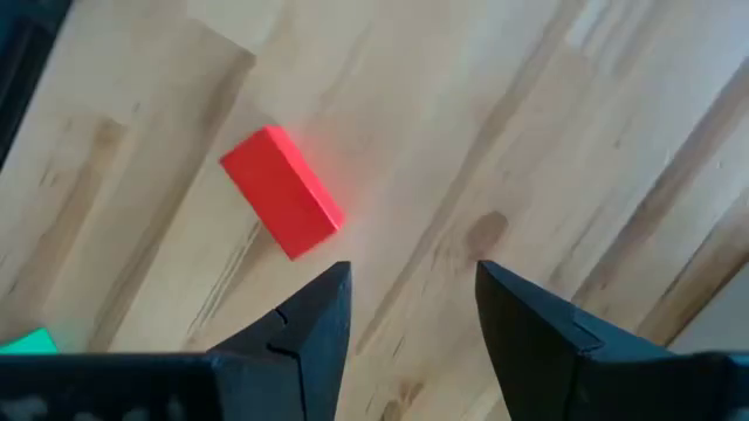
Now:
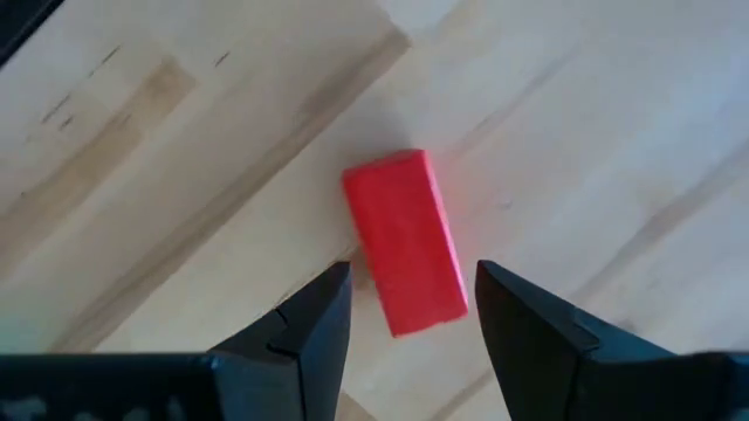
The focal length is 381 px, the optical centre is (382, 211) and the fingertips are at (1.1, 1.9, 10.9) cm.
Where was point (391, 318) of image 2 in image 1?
[287, 250]
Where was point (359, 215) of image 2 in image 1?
[240, 184]
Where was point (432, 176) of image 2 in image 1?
[278, 140]
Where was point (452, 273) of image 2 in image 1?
[319, 209]
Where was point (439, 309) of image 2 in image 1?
[317, 235]
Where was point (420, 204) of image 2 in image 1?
[279, 164]
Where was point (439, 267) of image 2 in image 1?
[310, 209]
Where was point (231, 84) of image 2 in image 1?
[148, 122]
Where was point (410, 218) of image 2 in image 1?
[277, 177]
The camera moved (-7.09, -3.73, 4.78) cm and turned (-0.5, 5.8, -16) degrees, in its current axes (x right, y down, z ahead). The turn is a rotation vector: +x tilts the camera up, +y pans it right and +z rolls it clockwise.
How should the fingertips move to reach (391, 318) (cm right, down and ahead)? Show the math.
In image 1: (287, 250)
Lens distortion: small
Corrected for the turn = (287, 250) rotated by (0.5, -5.8, 16) degrees = (238, 214)
Shift in x = 238 - 391 = -153 px
Pixels from centre = 238 - 382 = -144 px
Depth = (focal length * move right - pixels from centre * move ahead) / shift = (381 * (-7.09) - (-144) * 4.78) / (-153) = (-2701.29 - (-688.32)) / (-153) = -2012.97 / (-153) = 13.2 cm
Right of the camera = (x - centre x) * depth / focal length = (391 - 382) * 13.2 / 381 = 0.3 cm
Down from the camera = (y - centre y) * depth / focal length = (318 - 211) * 13.2 / 381 = 3.7 cm
From the fingertips = (right, down, depth) - fingertips = (0.3, 3.7, 13.2) - (1.1, 1.9, 10.9) = (-0.8, 1.8, 2.3) cm
Between the fingers? no
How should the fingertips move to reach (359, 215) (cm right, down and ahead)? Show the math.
In image 1: (240, 184)
Lens distortion: small
Corrected for the turn = (240, 184) rotated by (0.5, -5.8, 16) degrees = (209, 134)
Shift in x = 209 - 359 = -150 px
Pixels from centre = 209 - 382 = -173 px
Depth = (focal length * move right - pixels from centre * move ahead) / shift = (381 * (-7.09) - (-173) * 4.78) / (-150) = (-2701.29 - (-826.94)) / (-150) = -1874.35 / (-150) = 12.5 cm
Right of the camera = (x - centre x) * depth / focal length = (359 - 382) * 12.5 / 381 = -0.8 cm
Down from the camera = (y - centre y) * depth / focal length = (215 - 211) * 12.5 / 381 = 0.1 cm
From the fingertips = (right, down, depth) - fingertips = (-0.8, 0.1, 12.5) - (1.1, 1.9, 10.9) = (-1.9, -1.8, 1.6) cm
Between the fingers? no
